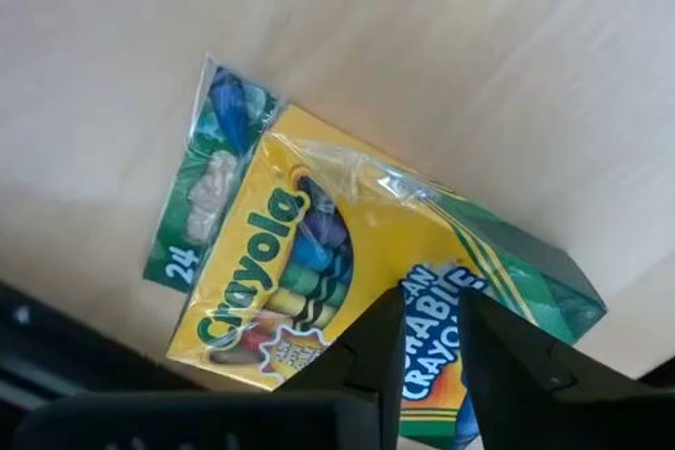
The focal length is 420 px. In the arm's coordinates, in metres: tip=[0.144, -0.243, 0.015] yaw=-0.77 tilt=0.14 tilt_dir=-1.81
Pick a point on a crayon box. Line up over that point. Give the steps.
Crayon box: at (321, 279)
Where the gripper would land: (427, 309)
Error right in the image ≈ -0.027 m
Error up in the image ≈ 0.008 m
Image right, in the arm's axes = (cos(yaw), sin(yaw)) = (cos(-0.77), sin(-0.77)) = (0.718, -0.696)
Image up, in the arm's axes = (-sin(yaw), cos(yaw)) = (0.696, 0.718)
Move = error right × image right + error up × image up = -0.027 × (0.718, -0.696) + 0.008 × (0.696, 0.718) = (-0.014, 0.025) m
Goal = tip + move = (0.144, -0.243) + (-0.014, 0.025) = (0.130, -0.218) m
Length of the move = √((-0.014)² + 0.025²) = 0.029 m
Already lined up (within 0.02 m)? 0.029 ≥ 0.02, so no
